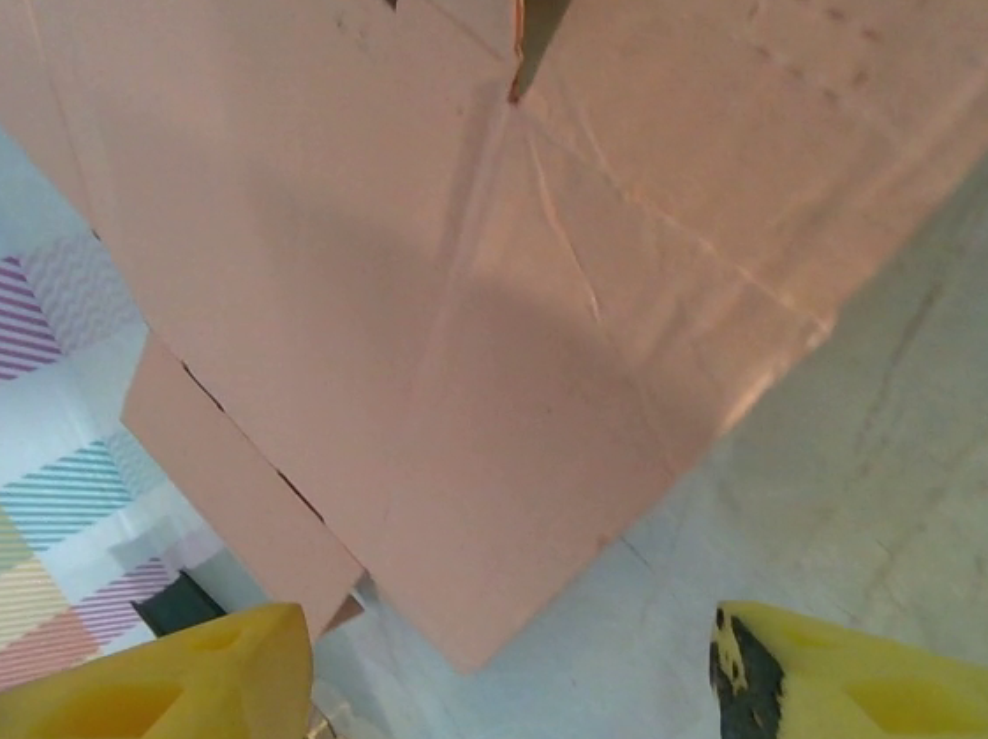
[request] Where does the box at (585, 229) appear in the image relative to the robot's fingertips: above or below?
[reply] Above
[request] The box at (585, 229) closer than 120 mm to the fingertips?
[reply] Yes
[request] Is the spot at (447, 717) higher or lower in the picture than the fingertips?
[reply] Lower
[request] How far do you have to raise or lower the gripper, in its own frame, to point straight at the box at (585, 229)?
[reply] 52 mm up
